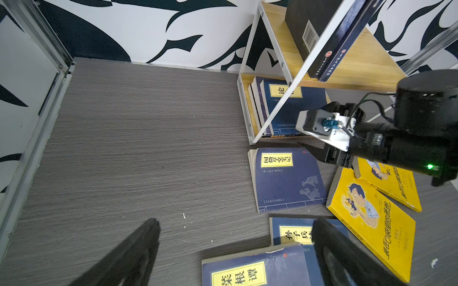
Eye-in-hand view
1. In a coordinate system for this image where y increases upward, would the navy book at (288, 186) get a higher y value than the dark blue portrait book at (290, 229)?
yes
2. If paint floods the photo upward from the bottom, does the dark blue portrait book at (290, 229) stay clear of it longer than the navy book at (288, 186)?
no
